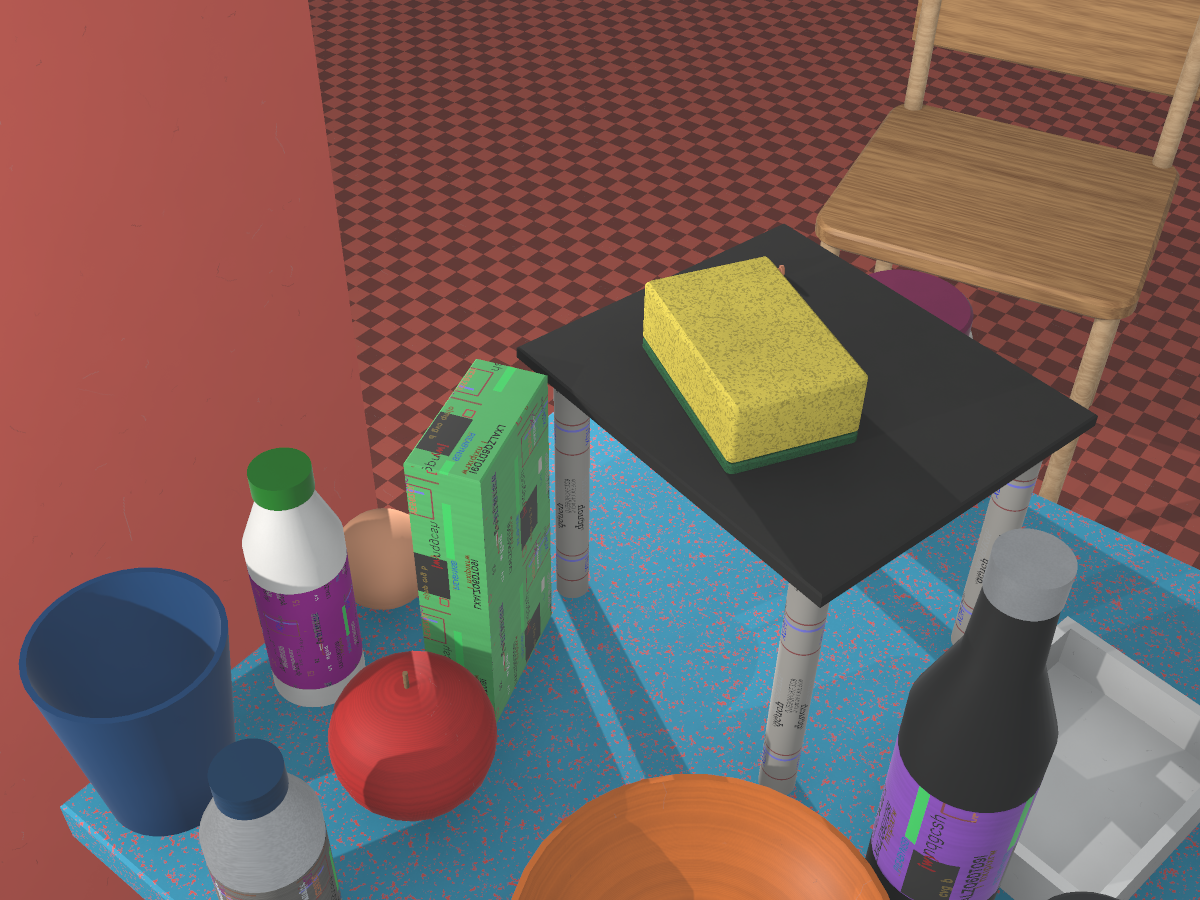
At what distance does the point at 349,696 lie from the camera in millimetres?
638

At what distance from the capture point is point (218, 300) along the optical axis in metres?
1.106

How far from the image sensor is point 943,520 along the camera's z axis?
1.922 feet

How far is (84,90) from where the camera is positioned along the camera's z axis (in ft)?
3.024

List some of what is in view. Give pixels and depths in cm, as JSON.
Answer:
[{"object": "sponge", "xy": [752, 364], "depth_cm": 59.7}, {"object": "bottle", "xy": [300, 581], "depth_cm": 65.0}]

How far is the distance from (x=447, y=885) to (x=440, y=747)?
72 mm

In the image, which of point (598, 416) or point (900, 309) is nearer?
point (598, 416)

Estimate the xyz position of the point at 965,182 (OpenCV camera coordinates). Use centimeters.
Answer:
(52.9, -38.7, 195.0)

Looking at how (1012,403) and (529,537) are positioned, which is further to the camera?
(529,537)

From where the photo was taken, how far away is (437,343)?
2.404 m

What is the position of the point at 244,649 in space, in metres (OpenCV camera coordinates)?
(-0.352, 0.198, 1.335)

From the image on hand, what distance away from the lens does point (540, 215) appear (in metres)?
2.721

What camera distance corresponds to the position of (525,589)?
0.699 m

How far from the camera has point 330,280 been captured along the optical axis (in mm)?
1205

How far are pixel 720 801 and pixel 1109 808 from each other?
20.0 cm

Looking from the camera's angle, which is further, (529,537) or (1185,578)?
(1185,578)

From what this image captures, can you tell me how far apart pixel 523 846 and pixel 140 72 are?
61.8 centimetres

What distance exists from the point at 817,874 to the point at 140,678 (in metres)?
0.343
